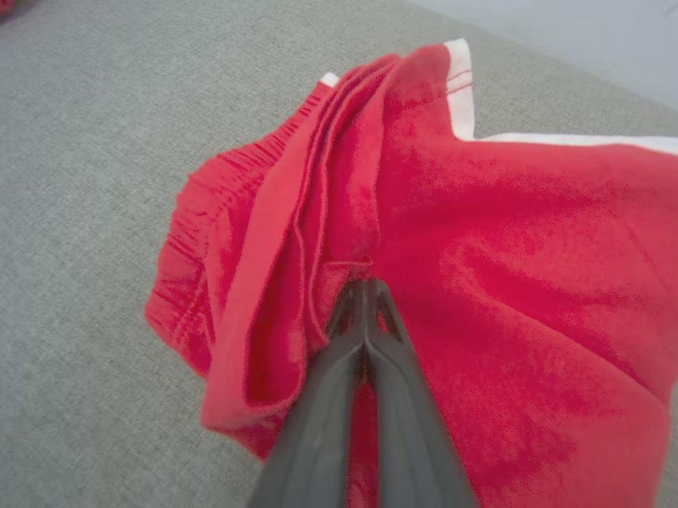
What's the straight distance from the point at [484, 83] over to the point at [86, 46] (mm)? The distance of the point at [484, 83] from the point at [86, 46] is about 238 mm.
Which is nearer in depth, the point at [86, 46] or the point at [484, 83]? Between the point at [86, 46] and the point at [484, 83], the one closer to the camera is the point at [484, 83].
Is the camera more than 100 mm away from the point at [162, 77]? Yes
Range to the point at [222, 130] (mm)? Looking through the camera, the point at [222, 130] is about 181 mm away.
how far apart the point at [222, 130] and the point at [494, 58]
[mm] The Euclidean distance from the point at [222, 130] to the point at [494, 58] measures 164 mm.
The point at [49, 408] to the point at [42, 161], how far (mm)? distance from the point at [49, 408] to the point at [42, 161] is roughly 121 mm
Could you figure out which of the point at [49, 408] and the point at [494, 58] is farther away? In terms of distance to the camera, between the point at [49, 408] and the point at [494, 58] the larger belongs to the point at [494, 58].
